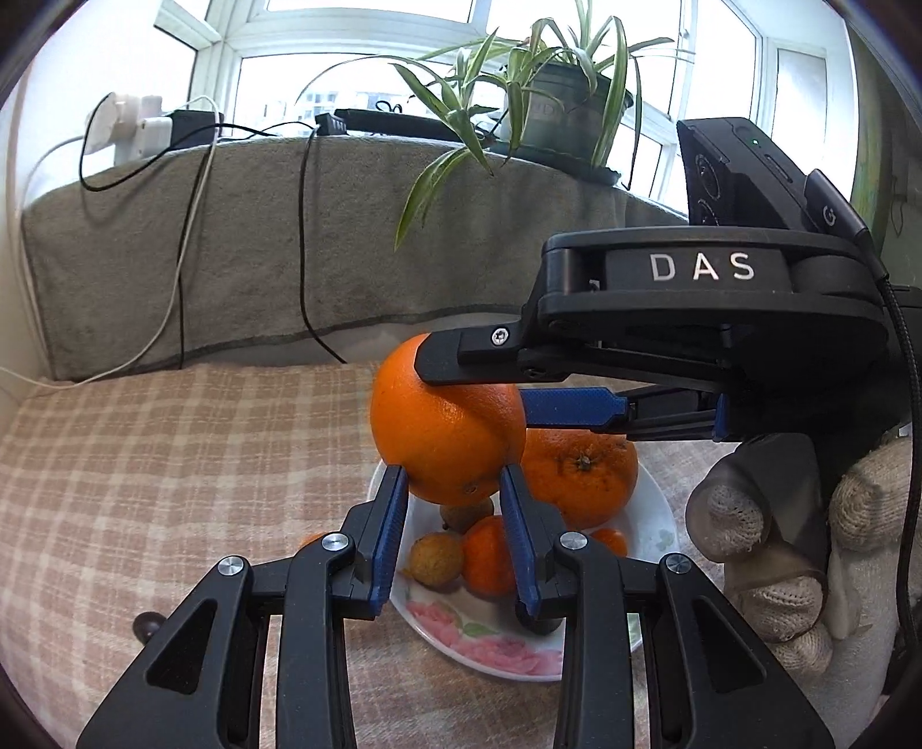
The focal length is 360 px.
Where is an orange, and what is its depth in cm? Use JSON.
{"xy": [453, 438], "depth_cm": 11.7}
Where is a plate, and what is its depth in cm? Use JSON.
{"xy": [478, 633], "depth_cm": 12.6}
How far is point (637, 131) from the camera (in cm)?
23.0
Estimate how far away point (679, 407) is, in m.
0.122
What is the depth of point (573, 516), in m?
0.167
